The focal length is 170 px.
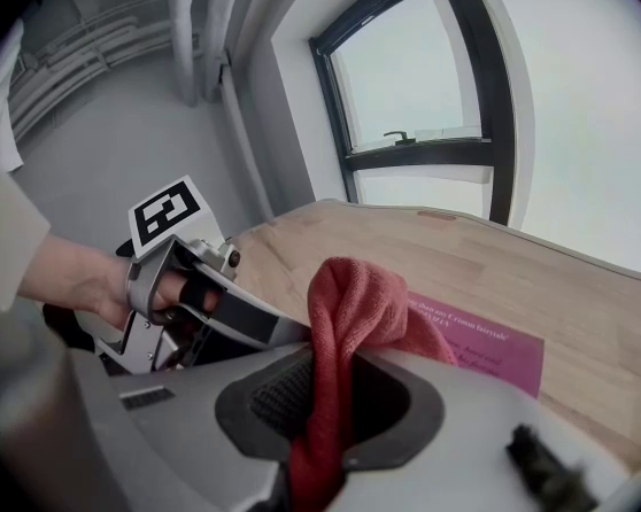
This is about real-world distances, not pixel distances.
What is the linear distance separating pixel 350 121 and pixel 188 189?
1.17 meters

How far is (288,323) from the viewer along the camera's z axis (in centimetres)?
11.8

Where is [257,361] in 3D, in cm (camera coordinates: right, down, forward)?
(-3.0, 4.9, 7.2)

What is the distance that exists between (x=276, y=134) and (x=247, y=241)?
0.96 m

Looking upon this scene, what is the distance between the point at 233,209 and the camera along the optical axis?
70.40 inches

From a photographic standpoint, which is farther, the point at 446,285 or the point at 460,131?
the point at 460,131

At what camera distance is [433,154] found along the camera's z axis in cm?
61.3

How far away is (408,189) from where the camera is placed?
2.815 feet

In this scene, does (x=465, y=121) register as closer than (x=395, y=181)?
Yes

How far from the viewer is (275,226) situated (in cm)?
73.5

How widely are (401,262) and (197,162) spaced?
6.799 ft

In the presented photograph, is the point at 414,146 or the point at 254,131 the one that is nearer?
the point at 414,146

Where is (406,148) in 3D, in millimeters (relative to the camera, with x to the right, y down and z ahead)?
(411, -528, 712)

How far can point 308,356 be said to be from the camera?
8.5cm

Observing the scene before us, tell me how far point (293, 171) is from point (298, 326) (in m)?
1.25

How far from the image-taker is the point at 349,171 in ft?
3.67

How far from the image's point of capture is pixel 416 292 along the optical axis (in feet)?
0.72

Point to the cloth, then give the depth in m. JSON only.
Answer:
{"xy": [355, 295], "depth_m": 0.095}

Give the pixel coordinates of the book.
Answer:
(483,349)
